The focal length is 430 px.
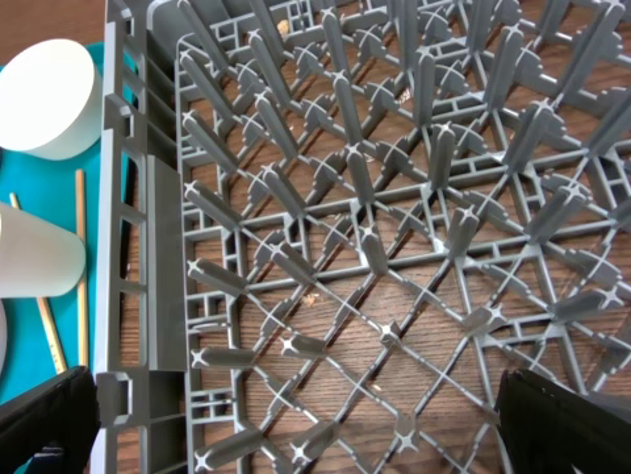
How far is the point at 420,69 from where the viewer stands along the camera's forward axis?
266 mm

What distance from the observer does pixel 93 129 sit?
39.1 cm

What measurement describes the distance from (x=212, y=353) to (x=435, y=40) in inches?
11.78

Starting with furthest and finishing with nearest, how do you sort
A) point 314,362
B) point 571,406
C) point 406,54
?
1. point 406,54
2. point 314,362
3. point 571,406

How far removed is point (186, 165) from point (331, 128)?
0.131 metres

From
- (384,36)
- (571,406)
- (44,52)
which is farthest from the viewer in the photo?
(44,52)

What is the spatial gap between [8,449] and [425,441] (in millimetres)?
263

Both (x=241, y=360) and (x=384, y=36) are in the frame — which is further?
(x=384, y=36)

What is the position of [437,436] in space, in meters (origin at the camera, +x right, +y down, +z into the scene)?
(0.078, 0.128, 0.277)

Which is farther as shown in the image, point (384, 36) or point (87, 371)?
point (384, 36)

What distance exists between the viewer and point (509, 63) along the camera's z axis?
27.2 centimetres

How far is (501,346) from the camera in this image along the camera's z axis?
27.2 cm

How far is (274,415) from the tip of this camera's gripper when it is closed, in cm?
21.9

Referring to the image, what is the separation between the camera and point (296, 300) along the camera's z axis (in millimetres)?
315

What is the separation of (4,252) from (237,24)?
27.5 centimetres

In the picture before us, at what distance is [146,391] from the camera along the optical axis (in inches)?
10.40

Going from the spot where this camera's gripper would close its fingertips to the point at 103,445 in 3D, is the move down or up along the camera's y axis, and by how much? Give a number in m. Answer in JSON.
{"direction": "down", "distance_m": 0.077}

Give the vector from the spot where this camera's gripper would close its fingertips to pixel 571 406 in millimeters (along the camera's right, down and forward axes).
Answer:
(48, -5, -20)

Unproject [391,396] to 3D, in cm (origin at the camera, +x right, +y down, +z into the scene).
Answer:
(5.1, 10.8, 29.0)

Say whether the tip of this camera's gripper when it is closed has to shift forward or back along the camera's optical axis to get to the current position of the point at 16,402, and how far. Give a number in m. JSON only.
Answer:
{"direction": "back", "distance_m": 0.023}

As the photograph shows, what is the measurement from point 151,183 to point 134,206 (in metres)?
0.080

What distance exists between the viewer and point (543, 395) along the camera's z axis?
8.1 cm

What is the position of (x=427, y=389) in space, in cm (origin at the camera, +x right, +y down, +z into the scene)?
(7.4, 10.1, 28.6)

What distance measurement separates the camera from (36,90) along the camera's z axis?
1.268 ft

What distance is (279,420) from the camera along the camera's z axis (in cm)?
30.1

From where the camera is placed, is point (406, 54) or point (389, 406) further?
point (406, 54)

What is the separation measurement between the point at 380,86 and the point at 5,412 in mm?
311
